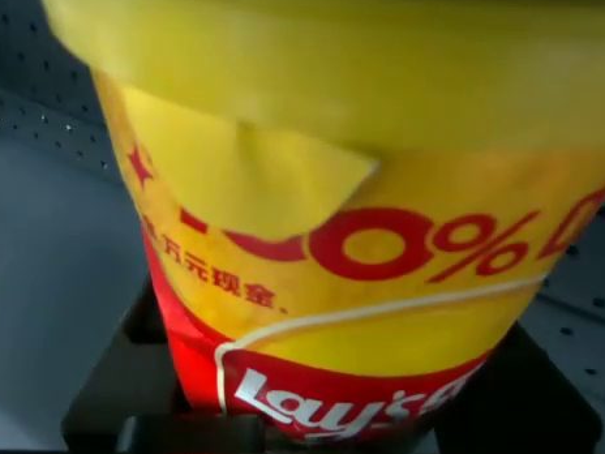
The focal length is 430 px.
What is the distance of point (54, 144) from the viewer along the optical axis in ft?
1.09

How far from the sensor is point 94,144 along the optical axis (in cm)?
30.8

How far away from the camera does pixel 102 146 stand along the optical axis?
0.31 m

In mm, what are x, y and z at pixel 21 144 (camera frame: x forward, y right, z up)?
(357, -246, 73)

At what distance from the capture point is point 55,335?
265mm

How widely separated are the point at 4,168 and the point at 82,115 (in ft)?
0.40

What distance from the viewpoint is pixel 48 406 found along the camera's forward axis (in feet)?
0.77

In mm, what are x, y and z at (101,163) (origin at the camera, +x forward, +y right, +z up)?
(323, -157, 49)

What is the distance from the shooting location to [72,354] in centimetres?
25.7

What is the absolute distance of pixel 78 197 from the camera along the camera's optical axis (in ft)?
1.11

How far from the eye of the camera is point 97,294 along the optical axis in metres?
0.29

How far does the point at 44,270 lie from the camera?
30.1 centimetres

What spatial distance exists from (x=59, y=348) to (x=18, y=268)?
8.5cm

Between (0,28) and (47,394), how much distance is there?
23.5 centimetres

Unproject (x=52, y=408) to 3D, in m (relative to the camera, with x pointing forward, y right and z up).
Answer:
(0.233, -0.143, -0.104)

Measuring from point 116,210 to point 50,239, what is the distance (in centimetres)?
5.4

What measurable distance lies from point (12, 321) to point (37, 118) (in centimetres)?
15.6
